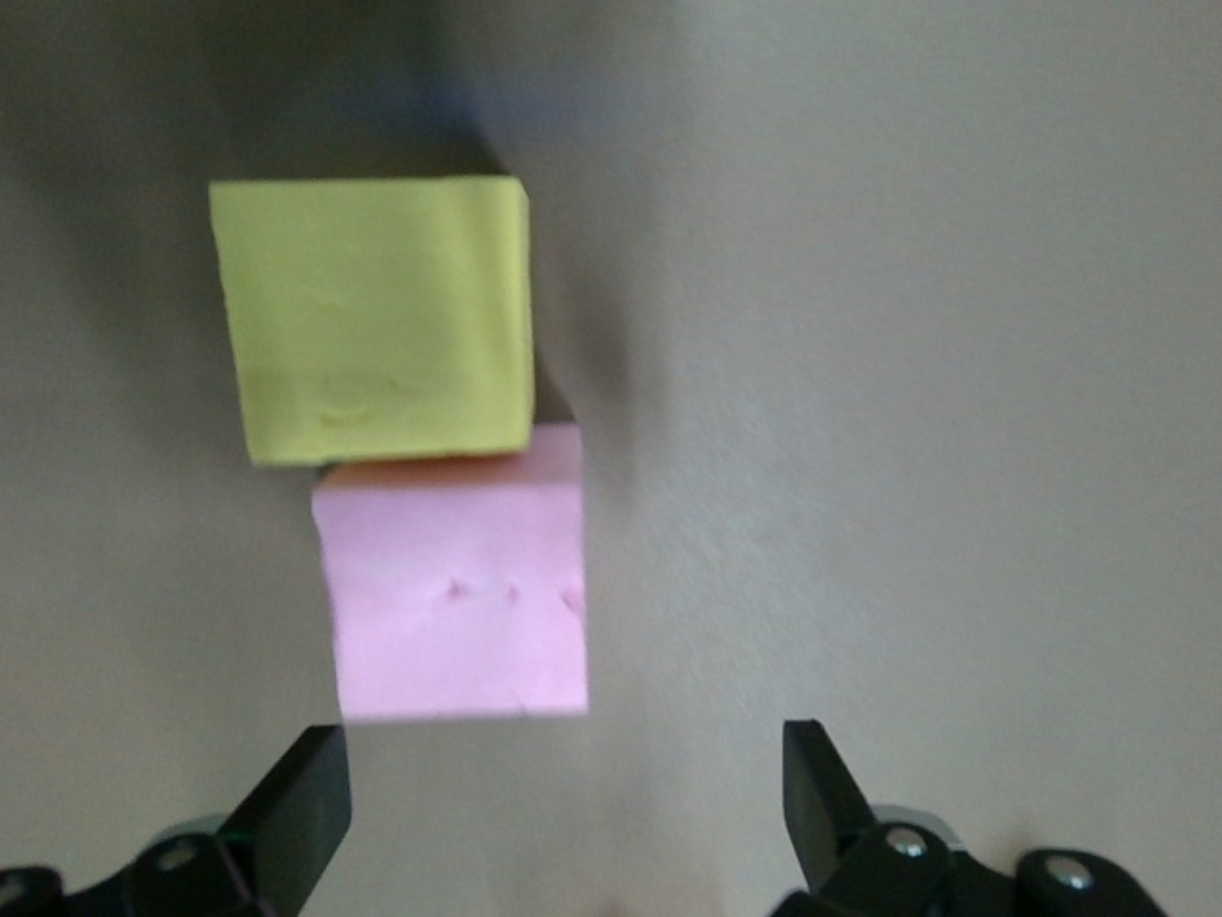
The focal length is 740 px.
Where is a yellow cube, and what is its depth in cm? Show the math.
Location: (379, 295)
Opposite edges: (230, 324), (530, 313)
Size in pixels = √((530 - 230)² + (324 - 313)²) = 300 px
Real size ≈ 6.2 cm
Depth = focal length × real size / size in pixels = 740 × 6.2 / 300 = 15.3 cm
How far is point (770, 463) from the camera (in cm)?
23.2
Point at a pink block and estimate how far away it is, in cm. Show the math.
Location: (451, 554)
Opposite edges: (446, 460), (454, 716)
Size in pixels = √((454 - 446)² + (716 - 460)²) = 256 px
Real size ≈ 6.3 cm
Depth = focal length × real size / size in pixels = 740 × 6.3 / 256 = 18.2 cm
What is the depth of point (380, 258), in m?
0.152
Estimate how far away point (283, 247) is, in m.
0.150
